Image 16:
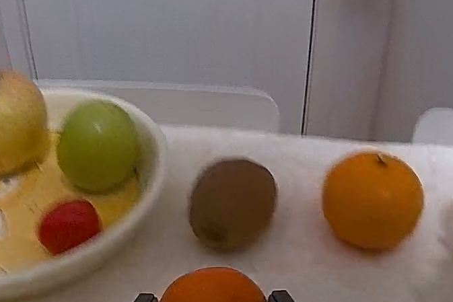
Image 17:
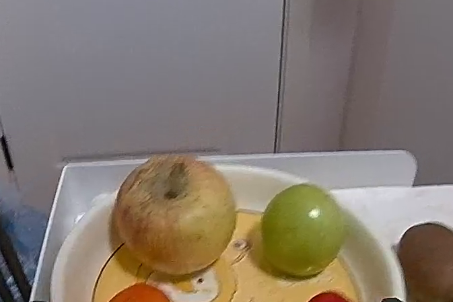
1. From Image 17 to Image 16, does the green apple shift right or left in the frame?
Left
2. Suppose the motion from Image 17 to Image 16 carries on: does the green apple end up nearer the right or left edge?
Left
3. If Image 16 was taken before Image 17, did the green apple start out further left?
Yes
